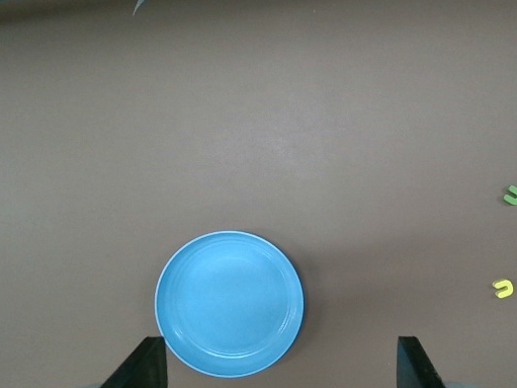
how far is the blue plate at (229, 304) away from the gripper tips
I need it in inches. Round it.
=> 16
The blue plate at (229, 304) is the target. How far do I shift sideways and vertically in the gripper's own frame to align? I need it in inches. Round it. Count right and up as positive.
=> -4, -5
